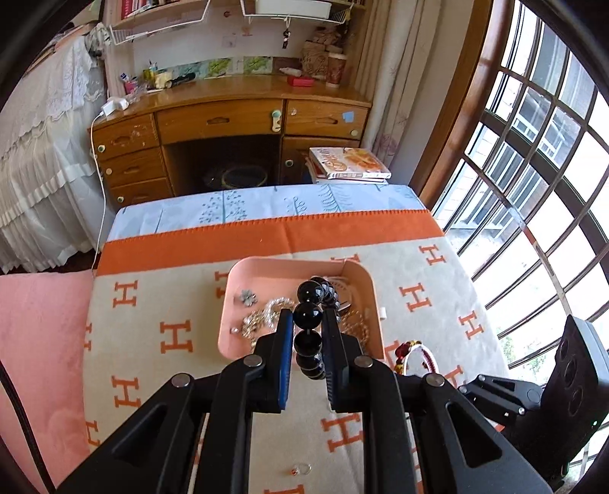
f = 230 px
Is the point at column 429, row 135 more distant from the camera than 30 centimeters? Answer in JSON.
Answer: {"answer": true}
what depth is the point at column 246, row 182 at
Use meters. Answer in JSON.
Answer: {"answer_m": 1.105}
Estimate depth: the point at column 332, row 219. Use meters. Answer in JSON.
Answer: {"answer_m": 0.407}
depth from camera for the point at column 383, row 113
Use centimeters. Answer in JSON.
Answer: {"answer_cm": 79.1}
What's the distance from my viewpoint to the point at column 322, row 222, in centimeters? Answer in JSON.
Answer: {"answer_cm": 40.2}
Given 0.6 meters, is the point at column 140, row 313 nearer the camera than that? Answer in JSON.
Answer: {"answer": true}
